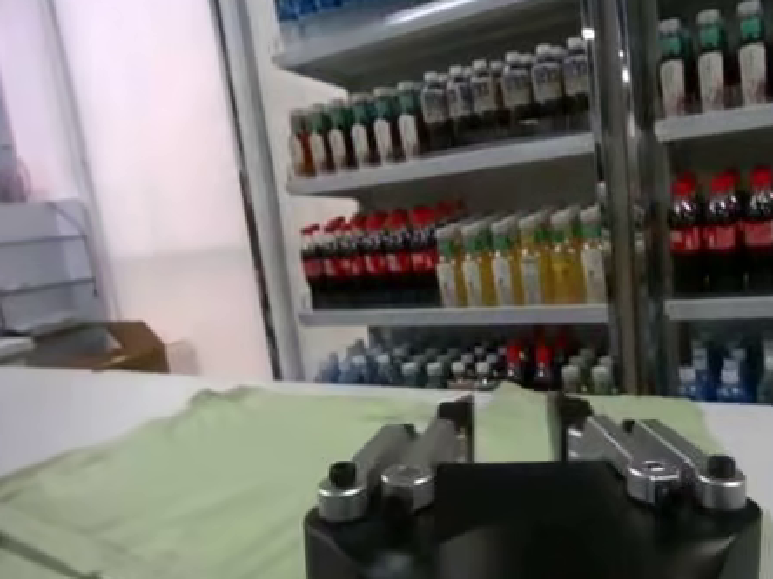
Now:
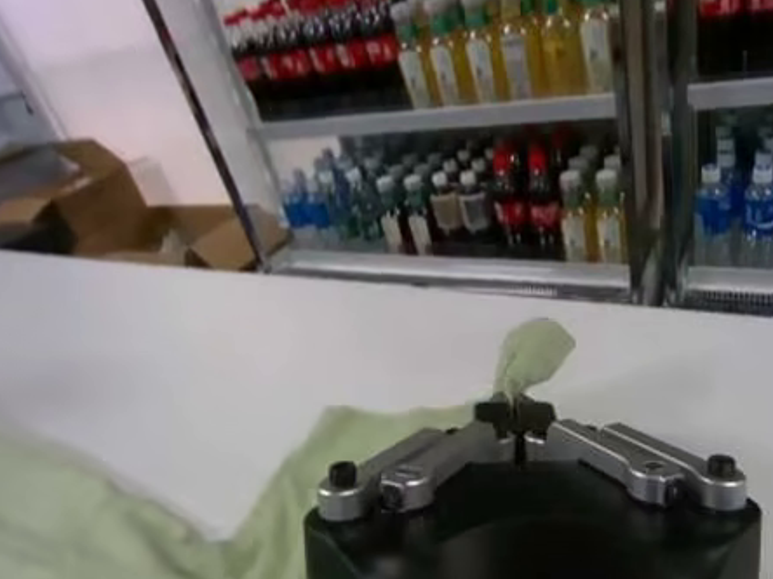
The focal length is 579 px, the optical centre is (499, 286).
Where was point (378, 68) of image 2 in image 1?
[419, 274]
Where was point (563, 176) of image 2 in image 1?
[564, 369]
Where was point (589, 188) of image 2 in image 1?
[586, 381]
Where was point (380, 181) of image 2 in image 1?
[405, 366]
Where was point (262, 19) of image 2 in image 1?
[330, 232]
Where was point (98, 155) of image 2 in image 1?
[142, 336]
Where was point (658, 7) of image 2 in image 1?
[639, 244]
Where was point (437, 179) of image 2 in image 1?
[456, 367]
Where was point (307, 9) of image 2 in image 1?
[369, 227]
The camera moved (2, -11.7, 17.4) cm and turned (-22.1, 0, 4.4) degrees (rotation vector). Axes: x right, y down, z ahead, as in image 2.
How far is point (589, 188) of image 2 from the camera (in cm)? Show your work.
In image 1: (586, 381)
Lens distortion: small
Corrected for the turn = (586, 381) rotated by (22.1, 0, -4.4) degrees = (586, 148)
Parallax in y = 148 - 188 = -40 px
Pixels from centre = 148 - 286 = -138 px
Depth = (focal length * move down - pixels from centre * move ahead) / parallax = (579 * (-11.7) - (-138) * 17.4) / (-40) = (-6774.3 - (-2401.2)) / (-40) = -4373.1 / (-40) = 109.3 cm
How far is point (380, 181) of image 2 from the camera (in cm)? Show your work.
In image 1: (405, 366)
Lens distortion: small
Corrected for the turn = (405, 366) rotated by (22.1, 0, -4.4) degrees = (401, 147)
Parallax in y = 147 - 181 = -34 px
Pixels from centre = 147 - 286 = -139 px
Depth = (focal length * move down - pixels from centre * move ahead) / parallax = (579 * (-11.7) - (-139) * 17.4) / (-34) = (-6774.3 - (-2418.6)) / (-34) = -4355.7 / (-34) = 128.1 cm
